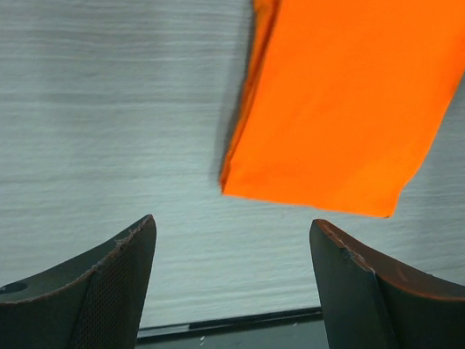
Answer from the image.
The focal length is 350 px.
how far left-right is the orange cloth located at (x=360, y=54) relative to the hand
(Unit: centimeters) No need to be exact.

Right 11 centimetres

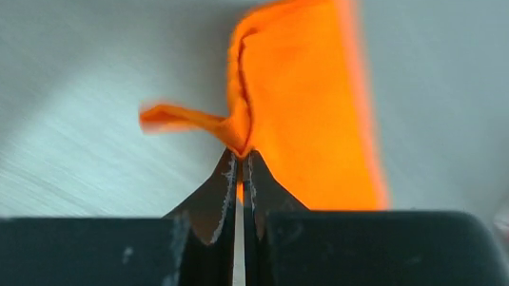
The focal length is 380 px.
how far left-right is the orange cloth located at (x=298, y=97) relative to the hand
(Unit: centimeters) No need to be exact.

Right 5 centimetres

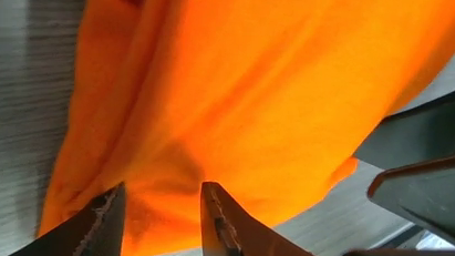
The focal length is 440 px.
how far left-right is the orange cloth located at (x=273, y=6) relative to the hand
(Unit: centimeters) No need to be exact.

Right 3 centimetres

